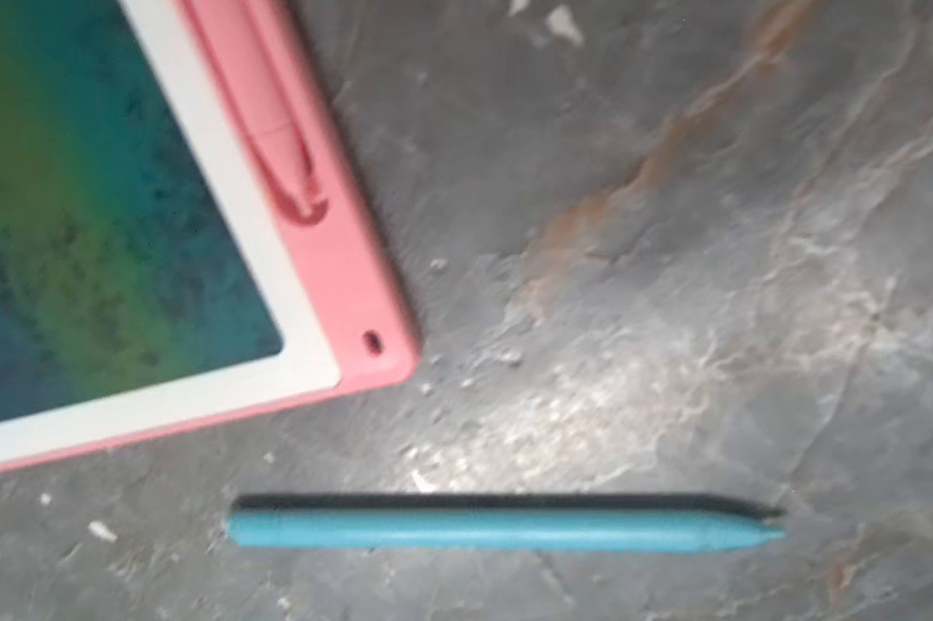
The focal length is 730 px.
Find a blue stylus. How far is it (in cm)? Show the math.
Pixel: (259, 527)
Edges: (226, 524), (781, 530)
Apparent size = sqrt((781 - 226)**2 + (530 - 524)**2) = 555 px
True size ~ 12.1 cm
Depth = focal length * true size / apparent size = 730 * 12.1 / 555 = 15.9 cm
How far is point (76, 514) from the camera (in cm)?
17.6
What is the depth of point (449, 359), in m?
0.142
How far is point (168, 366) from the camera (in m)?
0.147
